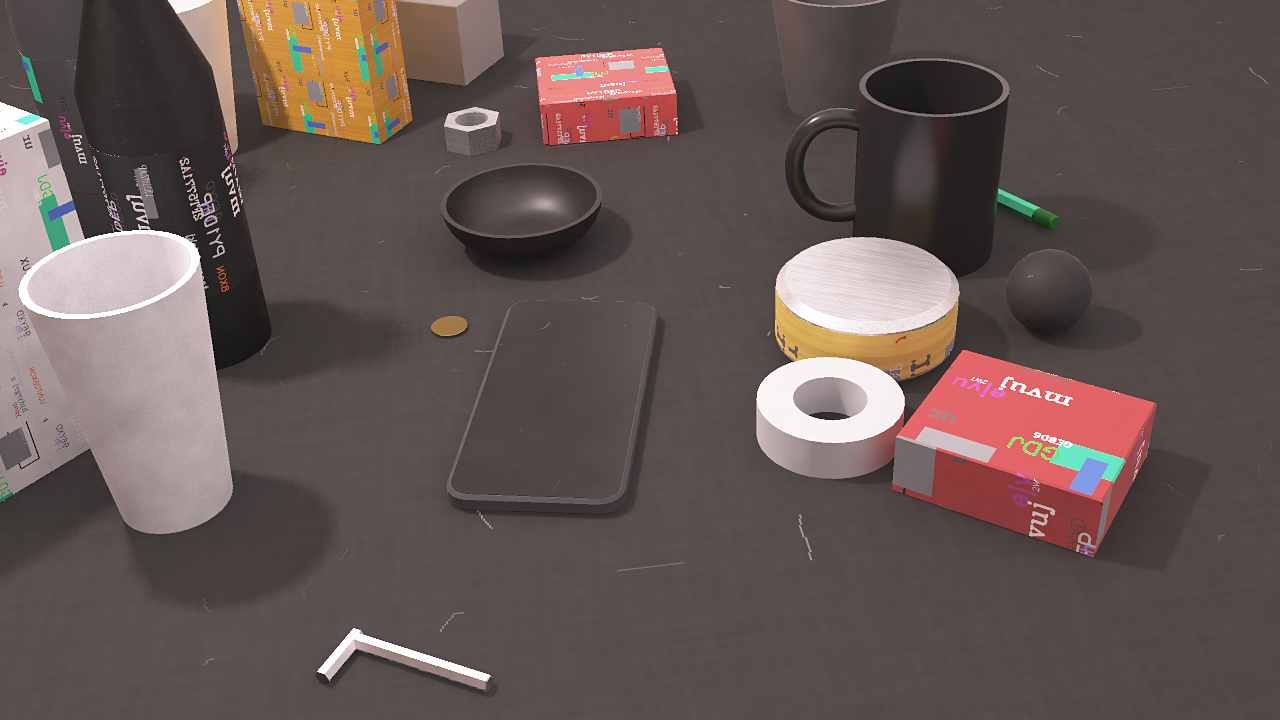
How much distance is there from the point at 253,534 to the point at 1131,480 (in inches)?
14.17

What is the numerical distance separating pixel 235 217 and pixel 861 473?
311 millimetres

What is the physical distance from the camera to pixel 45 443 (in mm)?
606

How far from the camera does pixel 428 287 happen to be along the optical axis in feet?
2.400

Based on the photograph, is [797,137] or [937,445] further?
[797,137]

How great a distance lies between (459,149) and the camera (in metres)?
0.862

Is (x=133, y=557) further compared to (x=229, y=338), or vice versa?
(x=229, y=338)

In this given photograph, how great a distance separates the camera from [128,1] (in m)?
0.587

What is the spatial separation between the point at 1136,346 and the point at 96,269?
1.520 ft

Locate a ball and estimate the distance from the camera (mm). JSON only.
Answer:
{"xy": [1049, 291], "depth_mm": 644}

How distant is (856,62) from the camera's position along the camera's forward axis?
85.1cm

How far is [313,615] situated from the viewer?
0.532 meters

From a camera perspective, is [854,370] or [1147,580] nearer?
[1147,580]

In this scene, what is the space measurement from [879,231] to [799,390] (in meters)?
0.138

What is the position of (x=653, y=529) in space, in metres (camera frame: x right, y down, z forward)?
(0.005, 0.069, 0.564)

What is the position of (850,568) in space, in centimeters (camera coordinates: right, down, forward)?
(8.1, 8.1, 54.0)

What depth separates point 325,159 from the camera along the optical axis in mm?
866

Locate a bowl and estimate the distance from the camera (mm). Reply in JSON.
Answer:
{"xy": [522, 210], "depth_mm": 786}

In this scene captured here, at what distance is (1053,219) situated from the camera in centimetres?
74.8
